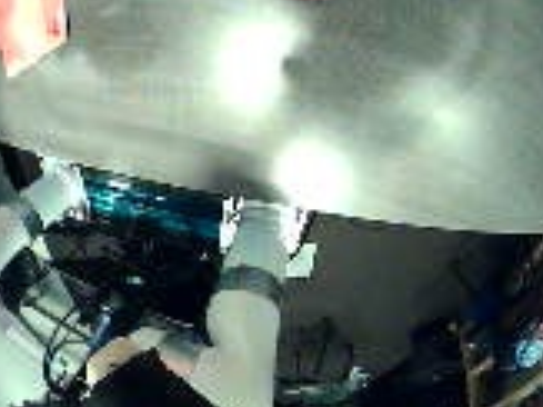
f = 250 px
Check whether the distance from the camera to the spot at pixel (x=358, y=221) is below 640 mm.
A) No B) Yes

A) No

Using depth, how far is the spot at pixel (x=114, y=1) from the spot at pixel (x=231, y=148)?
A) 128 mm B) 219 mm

B) 219 mm

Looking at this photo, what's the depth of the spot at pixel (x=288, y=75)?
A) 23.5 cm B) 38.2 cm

A) 23.5 cm

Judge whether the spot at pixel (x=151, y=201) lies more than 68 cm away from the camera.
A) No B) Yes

A) No

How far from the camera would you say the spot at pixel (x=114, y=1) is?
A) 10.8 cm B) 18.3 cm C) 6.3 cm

B) 18.3 cm

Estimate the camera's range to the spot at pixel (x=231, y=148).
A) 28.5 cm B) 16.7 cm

A) 28.5 cm

